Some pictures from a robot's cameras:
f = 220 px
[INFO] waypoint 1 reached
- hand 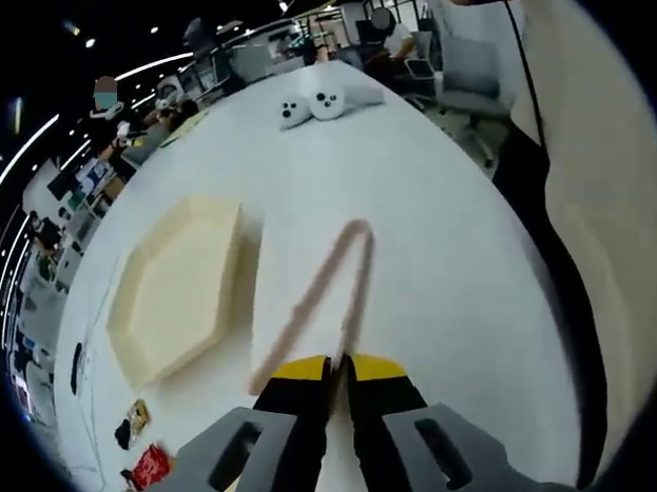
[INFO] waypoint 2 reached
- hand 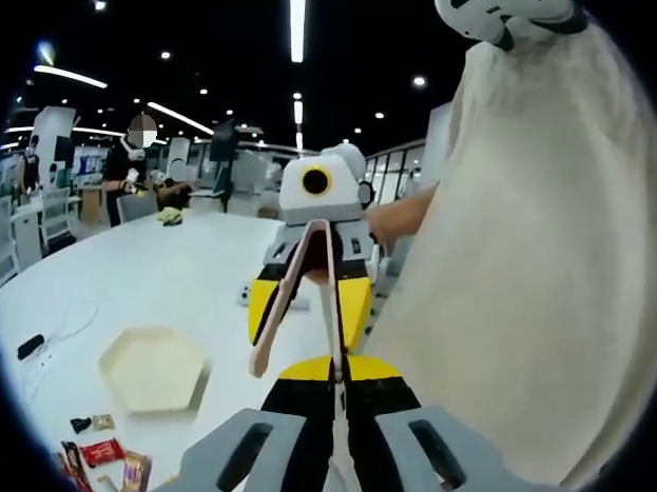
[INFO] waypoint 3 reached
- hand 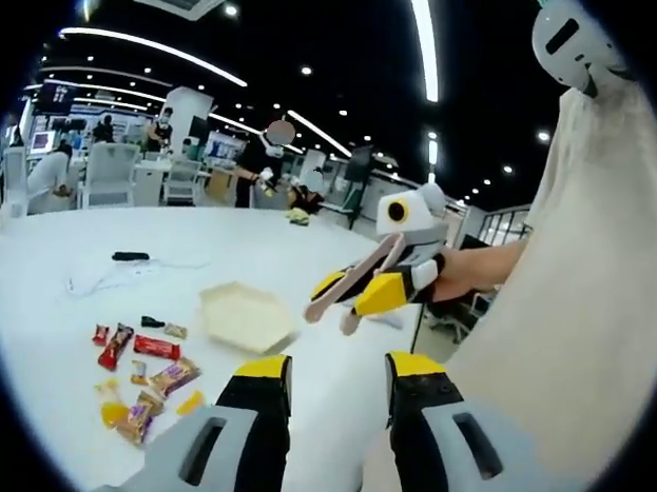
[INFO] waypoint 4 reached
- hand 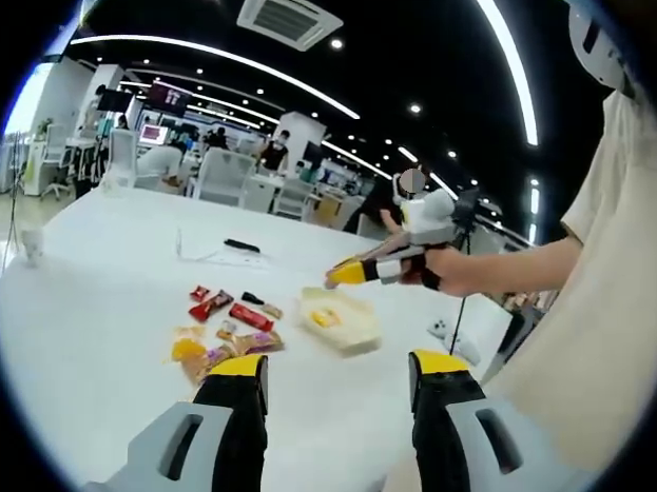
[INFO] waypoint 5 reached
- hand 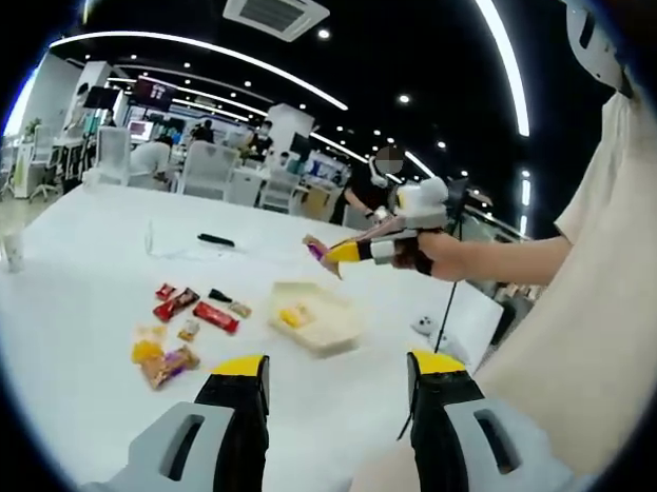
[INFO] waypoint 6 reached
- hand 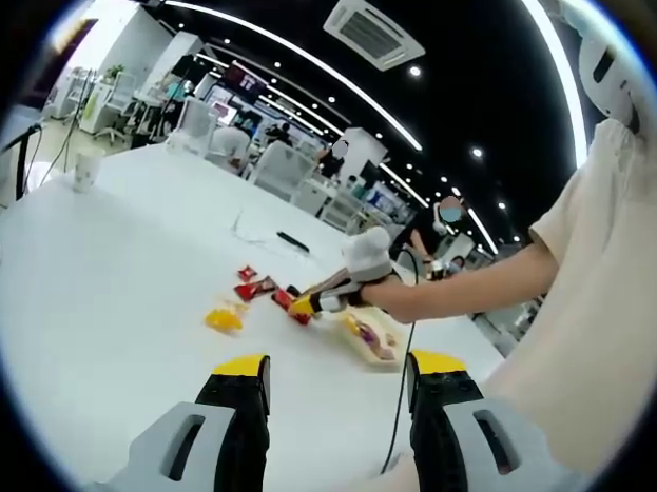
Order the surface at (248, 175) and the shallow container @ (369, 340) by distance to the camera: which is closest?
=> shallow container @ (369, 340)
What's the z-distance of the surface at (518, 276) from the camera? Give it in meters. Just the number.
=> 0.246
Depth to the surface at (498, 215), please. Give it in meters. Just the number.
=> 4.163
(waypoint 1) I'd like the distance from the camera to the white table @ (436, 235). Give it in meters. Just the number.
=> 0.155
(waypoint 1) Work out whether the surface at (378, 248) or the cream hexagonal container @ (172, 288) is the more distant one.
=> cream hexagonal container @ (172, 288)
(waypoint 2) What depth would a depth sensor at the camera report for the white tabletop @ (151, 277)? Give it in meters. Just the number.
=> 0.533
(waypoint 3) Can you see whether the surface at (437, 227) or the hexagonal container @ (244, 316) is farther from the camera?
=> hexagonal container @ (244, 316)
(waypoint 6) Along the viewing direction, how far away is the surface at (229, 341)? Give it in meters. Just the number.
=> 0.265
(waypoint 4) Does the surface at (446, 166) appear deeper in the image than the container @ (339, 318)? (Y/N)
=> Y.
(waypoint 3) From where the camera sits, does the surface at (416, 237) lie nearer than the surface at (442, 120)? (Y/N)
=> Y.
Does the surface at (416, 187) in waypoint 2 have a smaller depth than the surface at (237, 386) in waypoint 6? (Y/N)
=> N.
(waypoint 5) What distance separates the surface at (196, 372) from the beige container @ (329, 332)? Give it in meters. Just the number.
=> 0.266
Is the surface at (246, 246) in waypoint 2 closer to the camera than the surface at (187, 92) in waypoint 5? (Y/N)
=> Y.
